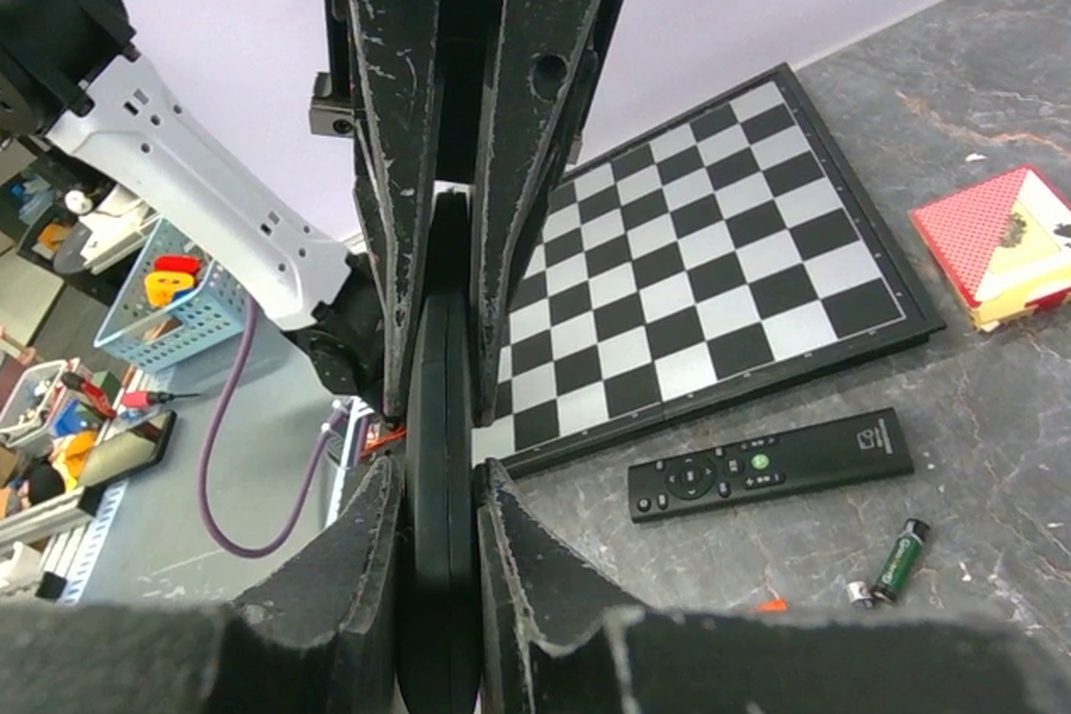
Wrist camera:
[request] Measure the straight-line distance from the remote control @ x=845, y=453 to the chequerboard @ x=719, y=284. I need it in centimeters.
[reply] That's roughly 15.2 cm.
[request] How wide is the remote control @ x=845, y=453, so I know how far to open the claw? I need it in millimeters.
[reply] roughly 36 mm
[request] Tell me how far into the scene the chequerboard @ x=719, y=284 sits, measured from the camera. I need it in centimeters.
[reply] Maybe 49.6 cm.
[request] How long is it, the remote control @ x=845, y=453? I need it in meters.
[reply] 0.147 m.
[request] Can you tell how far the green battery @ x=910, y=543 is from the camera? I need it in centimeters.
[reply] Estimated at 34.9 cm.
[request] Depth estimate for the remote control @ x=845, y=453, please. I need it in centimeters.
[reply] Estimated at 38.9 cm.
